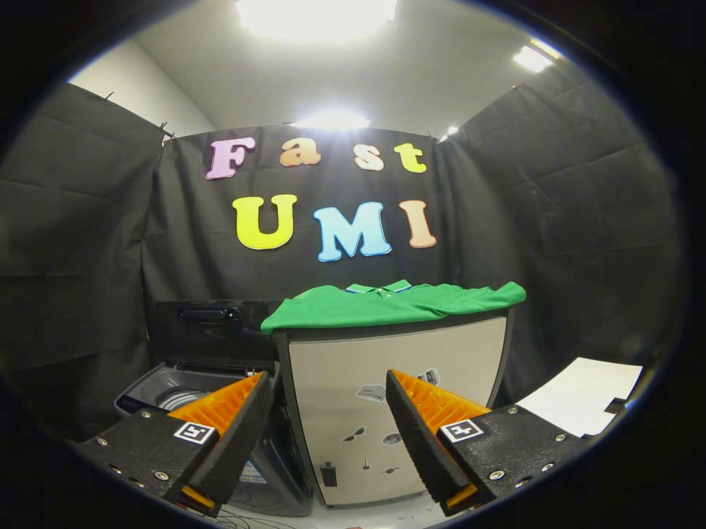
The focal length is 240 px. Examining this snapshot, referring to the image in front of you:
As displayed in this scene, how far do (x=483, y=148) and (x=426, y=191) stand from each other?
1.543 ft

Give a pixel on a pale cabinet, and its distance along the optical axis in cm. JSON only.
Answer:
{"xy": [337, 411], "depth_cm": 31.2}

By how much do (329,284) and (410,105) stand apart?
107.29 inches

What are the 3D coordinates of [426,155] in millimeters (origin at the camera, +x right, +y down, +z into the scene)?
(492, -822, 1384)

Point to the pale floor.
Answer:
[327,518]

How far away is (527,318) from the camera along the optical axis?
0.842 meters

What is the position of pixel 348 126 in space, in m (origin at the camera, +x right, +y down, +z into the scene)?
(-0.011, -1.048, 1.350)

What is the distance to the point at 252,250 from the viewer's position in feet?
3.453

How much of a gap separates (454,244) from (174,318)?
4.219 ft

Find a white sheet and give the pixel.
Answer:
(585,400)

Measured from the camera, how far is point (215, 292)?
37.57 inches

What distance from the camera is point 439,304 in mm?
354

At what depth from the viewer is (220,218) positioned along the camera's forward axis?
1026mm

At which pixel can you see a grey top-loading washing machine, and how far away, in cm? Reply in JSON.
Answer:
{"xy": [173, 389], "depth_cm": 42.5}

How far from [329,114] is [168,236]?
257.1 centimetres

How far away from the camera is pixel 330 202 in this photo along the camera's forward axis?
1185 millimetres

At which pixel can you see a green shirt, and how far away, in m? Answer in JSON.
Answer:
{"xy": [393, 305], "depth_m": 0.376}

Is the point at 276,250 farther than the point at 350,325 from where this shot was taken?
Yes

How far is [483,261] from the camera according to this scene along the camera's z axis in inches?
42.24

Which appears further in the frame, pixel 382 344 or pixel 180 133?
pixel 180 133

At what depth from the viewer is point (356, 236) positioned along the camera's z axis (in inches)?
45.53

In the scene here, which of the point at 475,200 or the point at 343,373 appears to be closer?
the point at 343,373
